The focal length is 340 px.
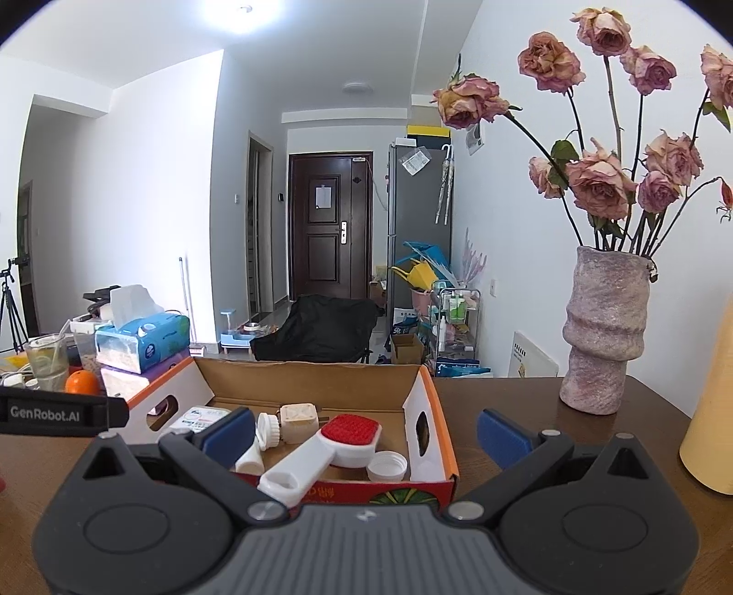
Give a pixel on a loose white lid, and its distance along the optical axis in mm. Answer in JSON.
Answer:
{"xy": [386, 465], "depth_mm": 283}

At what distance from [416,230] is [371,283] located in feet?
5.486

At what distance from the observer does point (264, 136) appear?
3316mm

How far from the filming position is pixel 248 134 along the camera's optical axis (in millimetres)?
2898

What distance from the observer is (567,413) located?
42.3 cm

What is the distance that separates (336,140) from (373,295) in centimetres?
218.4

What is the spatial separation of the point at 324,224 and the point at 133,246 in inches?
101.42

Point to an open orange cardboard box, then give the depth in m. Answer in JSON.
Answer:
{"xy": [430, 389], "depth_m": 0.356}

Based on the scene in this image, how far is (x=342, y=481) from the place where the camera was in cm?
21.7

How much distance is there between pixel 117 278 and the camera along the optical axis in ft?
8.195

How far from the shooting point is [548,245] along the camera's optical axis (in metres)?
1.089

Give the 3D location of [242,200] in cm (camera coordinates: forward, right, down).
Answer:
(301.4, -123.2, -127.2)

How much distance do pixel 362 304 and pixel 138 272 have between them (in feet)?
7.208

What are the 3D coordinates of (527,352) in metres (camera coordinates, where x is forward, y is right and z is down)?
(1.237, 0.625, 0.087)

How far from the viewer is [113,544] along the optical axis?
0.036 metres

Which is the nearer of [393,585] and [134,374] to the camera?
[393,585]

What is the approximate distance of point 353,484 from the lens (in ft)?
0.709

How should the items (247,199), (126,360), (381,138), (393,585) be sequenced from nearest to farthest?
(393,585), (126,360), (247,199), (381,138)

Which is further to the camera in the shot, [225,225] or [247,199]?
[247,199]
